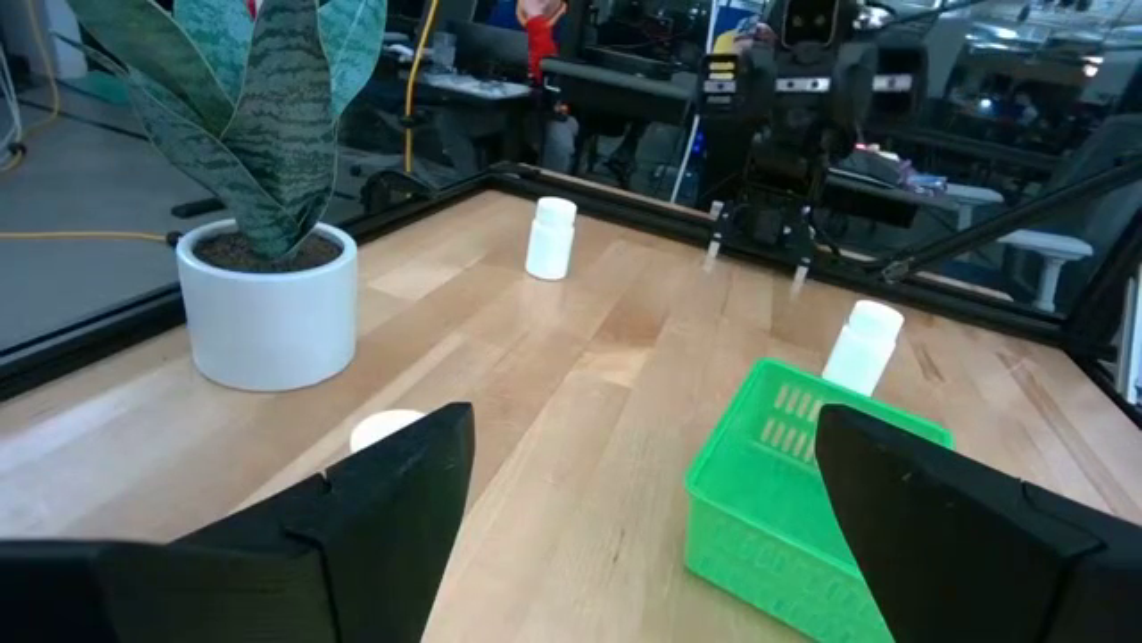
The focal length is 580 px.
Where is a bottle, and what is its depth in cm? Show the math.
Position in the image: (862, 349)
Edge pixels: (839, 335), (889, 357)
Apparent size = sqrt((889 - 839)**2 + (357 - 335)**2) = 55 px
Physical size ~ 4.0 cm
Depth = focal length * physical size / apparent size = 580 * 4.0 / 55 = 42.2 cm
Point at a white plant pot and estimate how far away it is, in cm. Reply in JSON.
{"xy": [272, 322], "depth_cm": 31.7}
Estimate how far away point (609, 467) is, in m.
0.333
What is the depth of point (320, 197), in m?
0.321
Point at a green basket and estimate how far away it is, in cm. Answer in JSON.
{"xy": [768, 551], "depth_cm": 24.5}
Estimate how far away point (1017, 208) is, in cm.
62.1
